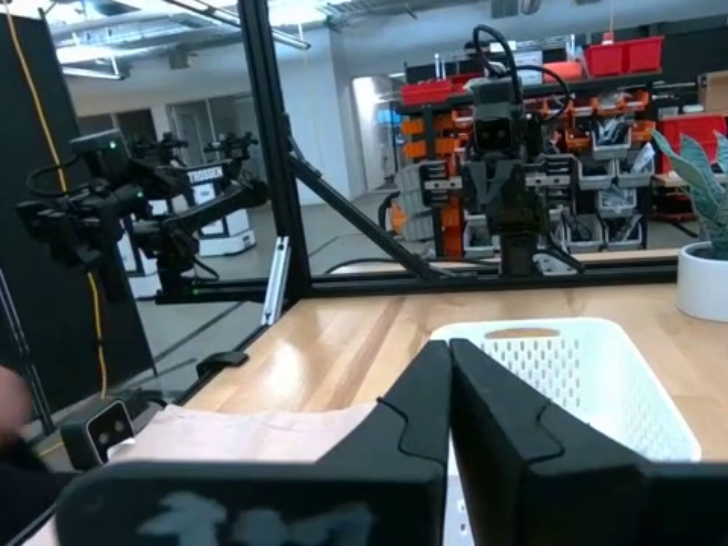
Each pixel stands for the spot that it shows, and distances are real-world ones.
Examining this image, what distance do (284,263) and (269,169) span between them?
15.4 cm

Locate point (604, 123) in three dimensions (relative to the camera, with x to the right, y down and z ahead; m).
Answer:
(1.156, -0.717, 2.268)

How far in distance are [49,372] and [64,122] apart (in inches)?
47.34

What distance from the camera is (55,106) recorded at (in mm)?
2455

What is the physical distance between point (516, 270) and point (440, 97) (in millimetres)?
2332

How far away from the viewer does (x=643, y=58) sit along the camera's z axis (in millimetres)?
2212

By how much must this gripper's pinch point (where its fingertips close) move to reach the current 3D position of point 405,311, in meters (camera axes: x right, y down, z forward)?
(0.046, 0.039, 0.630)

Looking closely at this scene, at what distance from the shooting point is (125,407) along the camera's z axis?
0.469 m

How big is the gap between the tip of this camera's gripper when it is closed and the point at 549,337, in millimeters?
344

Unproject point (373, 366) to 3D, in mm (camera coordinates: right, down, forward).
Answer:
(13, 109, 573)

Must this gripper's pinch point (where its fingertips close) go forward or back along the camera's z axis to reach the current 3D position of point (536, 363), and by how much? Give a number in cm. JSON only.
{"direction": "forward", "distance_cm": 31.5}

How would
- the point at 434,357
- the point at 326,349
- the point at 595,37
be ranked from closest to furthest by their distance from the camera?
the point at 434,357
the point at 326,349
the point at 595,37

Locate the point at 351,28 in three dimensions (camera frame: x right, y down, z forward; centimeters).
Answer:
(-12.4, -253.9, 510.2)

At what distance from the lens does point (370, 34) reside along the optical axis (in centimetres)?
508.2

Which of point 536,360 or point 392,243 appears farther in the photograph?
point 392,243

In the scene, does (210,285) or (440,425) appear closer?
(440,425)

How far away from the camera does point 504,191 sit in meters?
0.594

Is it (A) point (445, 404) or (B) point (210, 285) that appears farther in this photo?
(B) point (210, 285)

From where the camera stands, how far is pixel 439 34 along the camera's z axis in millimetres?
4965

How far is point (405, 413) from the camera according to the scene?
0.226 feet

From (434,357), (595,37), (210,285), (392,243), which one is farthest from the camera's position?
(595,37)

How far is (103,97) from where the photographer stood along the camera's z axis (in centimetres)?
521.8

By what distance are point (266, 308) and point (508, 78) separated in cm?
48.2

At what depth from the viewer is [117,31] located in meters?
5.094

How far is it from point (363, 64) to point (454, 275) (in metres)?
4.890

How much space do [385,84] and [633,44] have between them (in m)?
3.320

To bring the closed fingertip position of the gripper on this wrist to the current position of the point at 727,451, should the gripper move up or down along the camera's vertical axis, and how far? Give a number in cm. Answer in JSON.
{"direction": "down", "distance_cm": 11.6}
